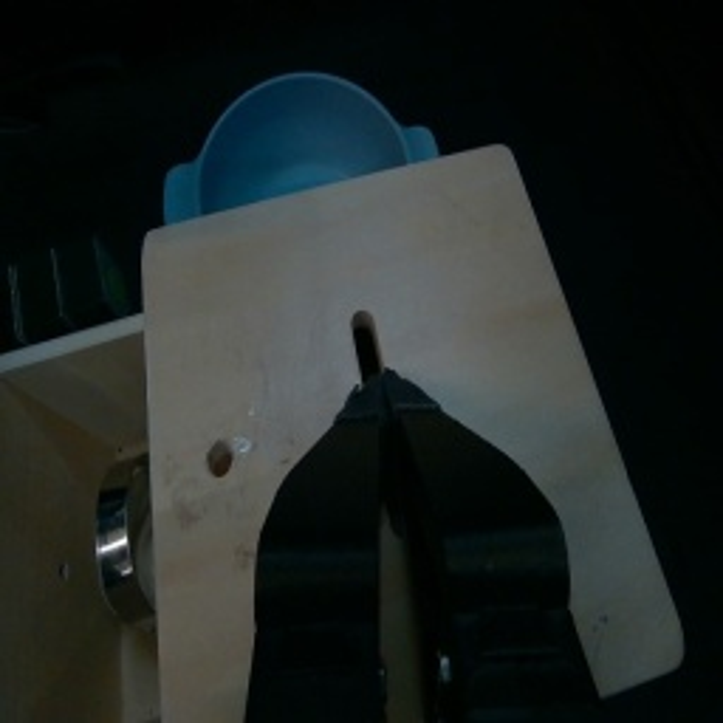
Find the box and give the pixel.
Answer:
(286,314)

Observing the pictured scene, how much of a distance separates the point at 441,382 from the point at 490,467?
0.163 ft

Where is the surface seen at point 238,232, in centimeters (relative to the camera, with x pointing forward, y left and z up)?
(14.7, 4.0, 3.2)

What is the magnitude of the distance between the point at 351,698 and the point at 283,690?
1.0cm

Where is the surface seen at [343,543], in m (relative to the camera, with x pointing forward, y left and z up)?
(0.072, 0.003, -0.022)

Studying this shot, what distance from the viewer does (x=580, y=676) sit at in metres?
0.064

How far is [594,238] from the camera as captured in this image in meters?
0.388

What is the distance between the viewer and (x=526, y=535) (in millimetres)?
72

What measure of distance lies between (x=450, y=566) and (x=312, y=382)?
0.073 m

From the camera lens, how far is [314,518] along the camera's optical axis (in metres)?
0.077

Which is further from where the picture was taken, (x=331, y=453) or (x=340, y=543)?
(x=331, y=453)

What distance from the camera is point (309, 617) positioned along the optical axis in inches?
2.78

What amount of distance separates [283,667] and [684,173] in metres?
0.498

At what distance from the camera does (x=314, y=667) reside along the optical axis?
2.62 inches

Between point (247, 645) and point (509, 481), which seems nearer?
point (509, 481)

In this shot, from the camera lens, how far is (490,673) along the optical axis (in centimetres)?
6.5

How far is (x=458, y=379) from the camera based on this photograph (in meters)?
0.137

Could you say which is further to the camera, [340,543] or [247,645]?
[247,645]
